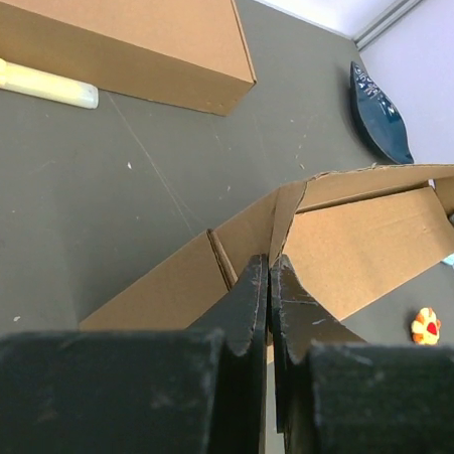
Input: From the camera's own point of view, is the box at (152, 35) toward its left or right?
Output: left
Input: If each half of the frame held a separate inventory, which half's inventory, left or right, would contain the box at (152, 35)?
Output: left
